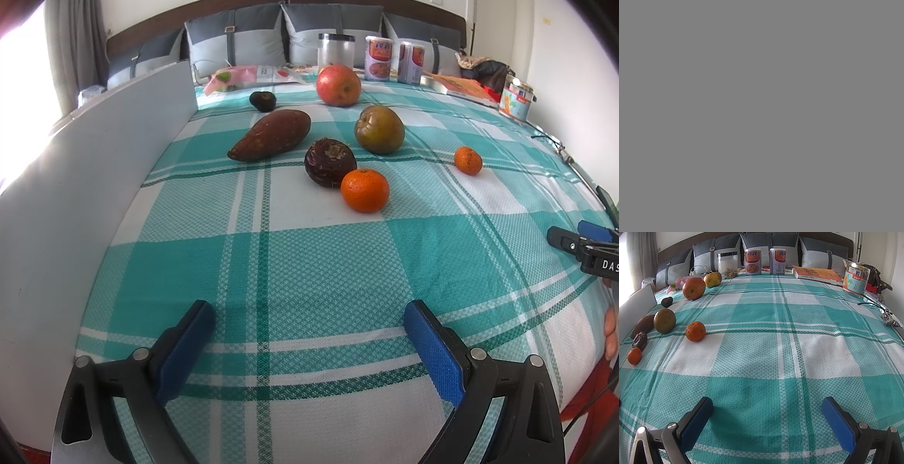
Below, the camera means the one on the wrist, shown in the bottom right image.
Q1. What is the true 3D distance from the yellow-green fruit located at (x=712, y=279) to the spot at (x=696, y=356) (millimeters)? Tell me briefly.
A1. Estimated: 327 millimeters.

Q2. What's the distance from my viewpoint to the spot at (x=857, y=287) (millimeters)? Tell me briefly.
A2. Somewhere near 313 millimeters.

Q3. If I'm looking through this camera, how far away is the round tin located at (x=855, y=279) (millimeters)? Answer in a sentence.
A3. I'd estimate 301 millimeters.

